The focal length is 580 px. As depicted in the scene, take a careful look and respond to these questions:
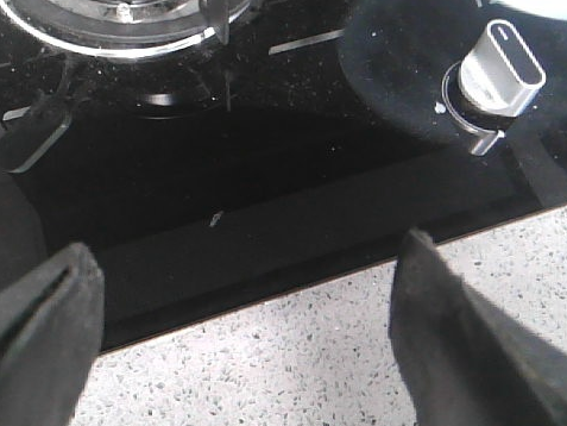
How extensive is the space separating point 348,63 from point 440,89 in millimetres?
54

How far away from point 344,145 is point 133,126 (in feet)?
0.373

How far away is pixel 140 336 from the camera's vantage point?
0.879 feet

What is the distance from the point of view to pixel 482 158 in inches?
12.41

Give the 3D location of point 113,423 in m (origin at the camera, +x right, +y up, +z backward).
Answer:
(-0.072, -0.089, -0.256)

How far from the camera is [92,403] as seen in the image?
258 millimetres

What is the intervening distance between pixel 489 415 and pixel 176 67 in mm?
280

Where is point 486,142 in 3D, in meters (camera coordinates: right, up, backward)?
(0.110, 0.039, -0.319)

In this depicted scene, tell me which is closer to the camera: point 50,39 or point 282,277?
point 282,277

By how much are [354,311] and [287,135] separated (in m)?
0.098

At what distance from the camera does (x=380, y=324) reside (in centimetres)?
28.0

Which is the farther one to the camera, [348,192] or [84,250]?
[348,192]

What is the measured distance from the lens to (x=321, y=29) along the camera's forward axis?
343 mm

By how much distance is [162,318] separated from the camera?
271 millimetres

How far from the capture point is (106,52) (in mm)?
319

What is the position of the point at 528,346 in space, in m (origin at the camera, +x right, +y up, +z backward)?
(0.032, -0.017, -0.081)

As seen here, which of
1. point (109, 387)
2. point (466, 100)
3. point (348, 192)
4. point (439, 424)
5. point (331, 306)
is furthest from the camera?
point (466, 100)

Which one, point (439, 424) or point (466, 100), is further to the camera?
point (466, 100)

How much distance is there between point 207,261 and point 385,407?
0.337 feet

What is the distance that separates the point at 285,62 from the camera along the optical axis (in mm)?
331

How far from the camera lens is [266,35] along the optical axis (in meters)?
0.338

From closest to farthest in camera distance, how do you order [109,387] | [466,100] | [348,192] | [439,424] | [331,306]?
[439,424] < [109,387] < [331,306] < [348,192] < [466,100]

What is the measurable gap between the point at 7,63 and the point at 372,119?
207 millimetres
